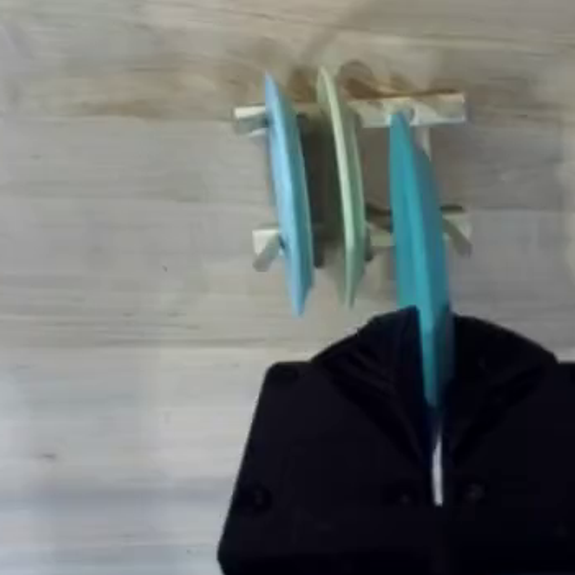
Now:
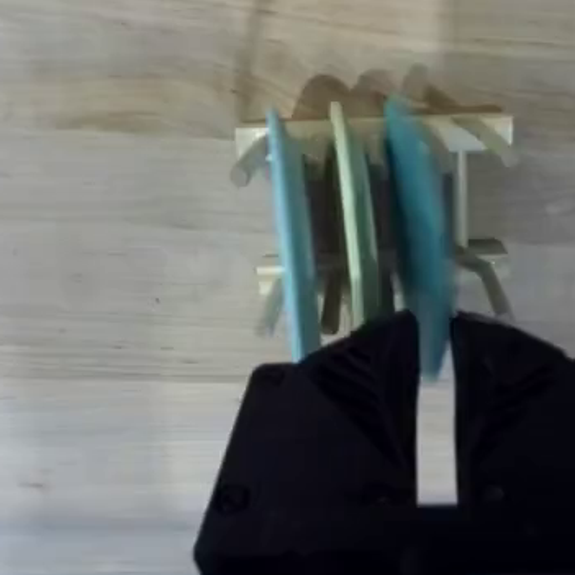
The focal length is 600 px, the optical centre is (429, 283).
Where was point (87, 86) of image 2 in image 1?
[112, 79]
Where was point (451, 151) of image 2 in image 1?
[417, 126]
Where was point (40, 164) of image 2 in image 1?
[68, 147]
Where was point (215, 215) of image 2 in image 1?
[217, 189]
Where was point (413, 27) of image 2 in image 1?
[380, 26]
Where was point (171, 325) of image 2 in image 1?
[176, 291]
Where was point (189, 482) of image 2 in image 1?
[189, 448]
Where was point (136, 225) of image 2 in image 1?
[149, 199]
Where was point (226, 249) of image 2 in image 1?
[226, 220]
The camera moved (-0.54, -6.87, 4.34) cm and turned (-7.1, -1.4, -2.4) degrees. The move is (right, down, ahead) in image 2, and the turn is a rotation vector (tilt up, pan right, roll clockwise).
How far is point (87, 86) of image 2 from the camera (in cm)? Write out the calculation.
Same point in image 1: (112, 79)
Lens distortion: small
Without the rotation = (112, 79) rotated by (7.1, 1.4, 2.4) degrees = (125, -18)
Parallax in y = -18 − 86 = -104 px
Pixels from centre = -18 − 283 = -301 px
Depth = (focal length × move down − pixels from centre × move ahead) / parallax = (600 × (-6.87) − (-301) × 4.34) / (-104) = (-4122 − (-1306.34)) / (-104) = -2815.66 / (-104) = 27.1 cm
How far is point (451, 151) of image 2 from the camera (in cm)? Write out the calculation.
Same point in image 1: (417, 126)
Lens distortion: small
Without the rotation = (417, 126) rotated by (7.1, 1.4, 2.4) degrees = (440, 43)
Parallax in y = 43 − 151 = -108 px
Pixels from centre = 43 − 283 = -240 px
Depth = (focal length × move down − pixels from centre × move ahead) / parallax = (600 × (-6.87) − (-240) × 4.34) / (-108) = (-4122 − (-1041.6)) / (-108) = -3080.4 / (-108) = 28.5 cm
